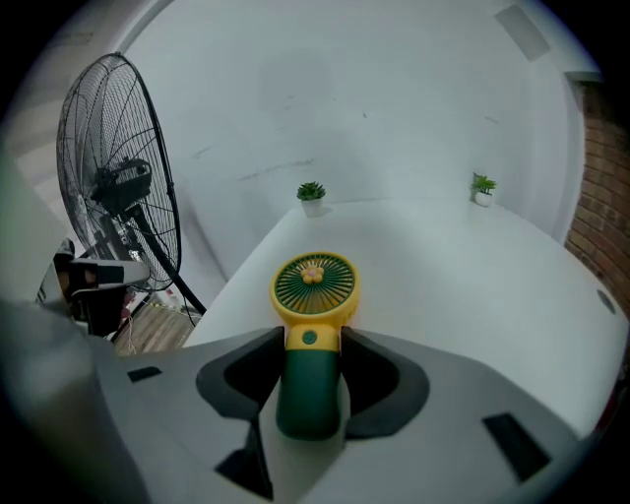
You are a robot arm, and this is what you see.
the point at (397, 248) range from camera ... 8.8 inches
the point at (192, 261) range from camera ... 29.2 inches
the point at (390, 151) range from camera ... 13.9 inches
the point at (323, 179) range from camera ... 17.1 inches
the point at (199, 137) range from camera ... 15.1 inches
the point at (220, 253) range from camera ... 26.3 inches
